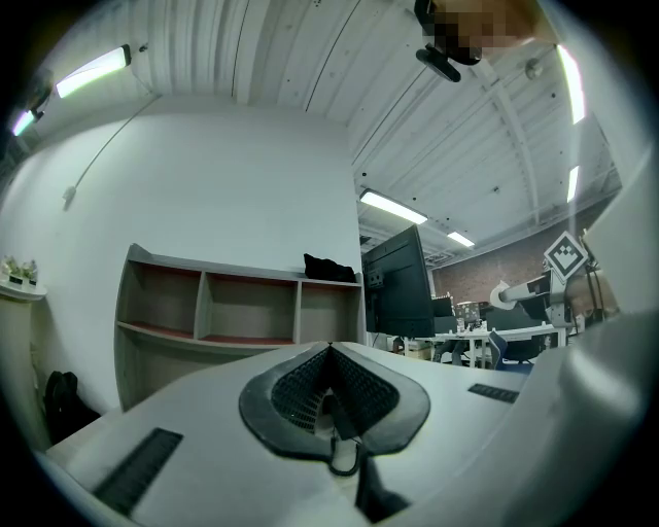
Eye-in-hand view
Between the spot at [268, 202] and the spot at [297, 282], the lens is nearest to the spot at [297, 282].
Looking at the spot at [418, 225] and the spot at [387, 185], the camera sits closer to the spot at [387, 185].
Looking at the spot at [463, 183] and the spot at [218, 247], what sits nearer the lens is the spot at [218, 247].
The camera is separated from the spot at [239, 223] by 59.2 centimetres.
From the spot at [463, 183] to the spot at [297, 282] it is 280.1 centimetres.
